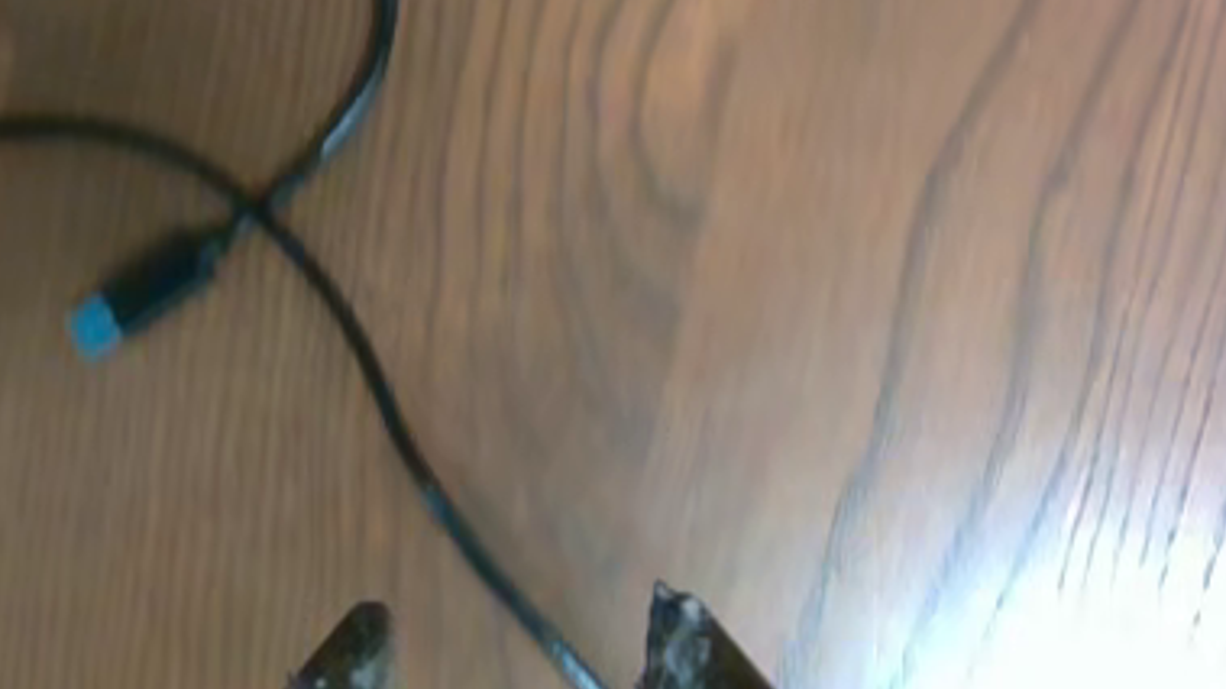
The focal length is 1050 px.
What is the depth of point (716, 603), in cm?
25.0
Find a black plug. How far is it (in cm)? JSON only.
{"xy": [169, 273], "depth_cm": 26.5}
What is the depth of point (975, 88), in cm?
24.3
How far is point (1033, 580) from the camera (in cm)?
24.1
